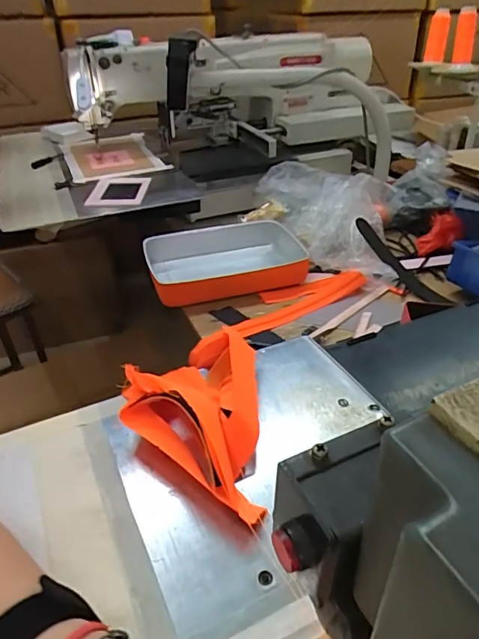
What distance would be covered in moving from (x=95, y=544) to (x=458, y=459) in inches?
11.92

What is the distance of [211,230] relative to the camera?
35.32 inches

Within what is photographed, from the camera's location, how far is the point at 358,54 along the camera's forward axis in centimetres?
135.3

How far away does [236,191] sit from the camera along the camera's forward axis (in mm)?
1090

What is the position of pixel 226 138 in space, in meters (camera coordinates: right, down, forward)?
(-0.034, -0.474, 1.240)

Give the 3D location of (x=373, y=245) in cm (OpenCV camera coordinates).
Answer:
(24.1, -13.4, 84.9)

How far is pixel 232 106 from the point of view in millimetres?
1226

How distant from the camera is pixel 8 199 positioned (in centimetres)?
94.9

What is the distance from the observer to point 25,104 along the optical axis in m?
1.471

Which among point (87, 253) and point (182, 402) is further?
point (87, 253)

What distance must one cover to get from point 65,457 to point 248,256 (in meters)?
0.562

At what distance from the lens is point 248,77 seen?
0.973 meters

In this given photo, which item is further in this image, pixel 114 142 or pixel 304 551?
pixel 114 142

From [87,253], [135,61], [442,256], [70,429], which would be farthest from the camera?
[87,253]

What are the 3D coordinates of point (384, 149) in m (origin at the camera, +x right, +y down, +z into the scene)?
(0.390, -0.458, 1.271)

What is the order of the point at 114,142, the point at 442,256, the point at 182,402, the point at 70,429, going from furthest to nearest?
the point at 114,142 → the point at 442,256 → the point at 70,429 → the point at 182,402

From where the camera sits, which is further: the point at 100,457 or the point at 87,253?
the point at 87,253

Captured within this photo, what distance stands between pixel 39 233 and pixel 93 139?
1.471 ft

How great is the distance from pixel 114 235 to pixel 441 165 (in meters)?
0.953

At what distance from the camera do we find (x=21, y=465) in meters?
0.399

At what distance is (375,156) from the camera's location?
1.274m

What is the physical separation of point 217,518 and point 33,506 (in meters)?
0.145
